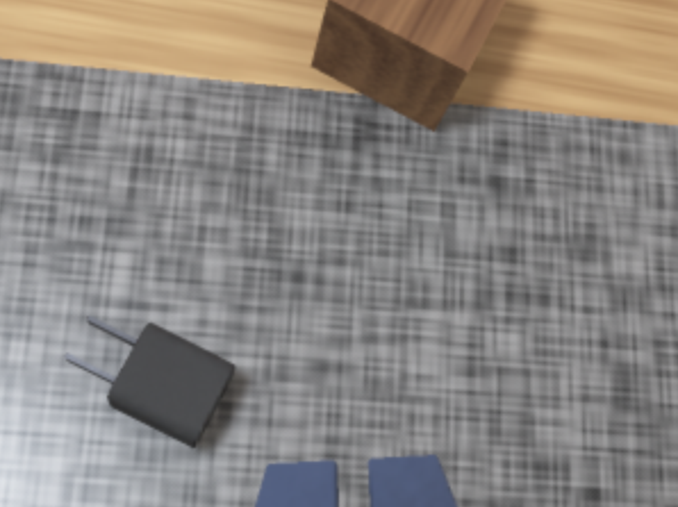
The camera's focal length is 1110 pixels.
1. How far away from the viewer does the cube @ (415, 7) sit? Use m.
Roughly 0.337 m.
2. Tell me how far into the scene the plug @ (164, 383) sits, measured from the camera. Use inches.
Roughly 12.6 in.
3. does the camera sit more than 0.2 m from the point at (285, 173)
Yes.
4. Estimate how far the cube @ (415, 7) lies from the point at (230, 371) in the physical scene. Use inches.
Roughly 4.8 in.
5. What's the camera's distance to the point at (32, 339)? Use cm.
Roughly 34.2 cm.
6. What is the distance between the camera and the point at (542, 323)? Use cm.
Roughly 36.5 cm.
